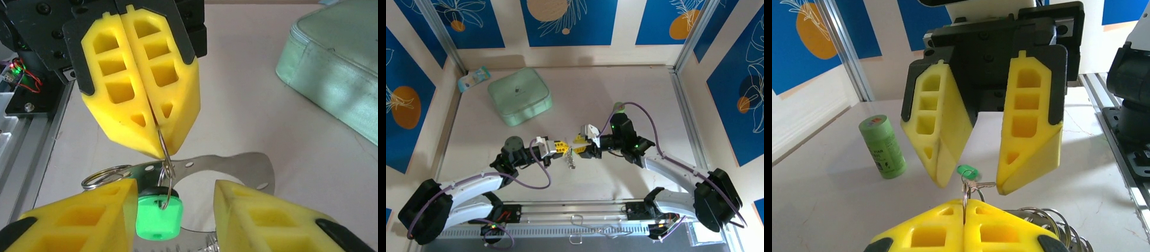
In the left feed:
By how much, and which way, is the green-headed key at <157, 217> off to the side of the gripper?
0.3 inches to the left

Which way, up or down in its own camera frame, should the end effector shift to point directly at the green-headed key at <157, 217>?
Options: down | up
down

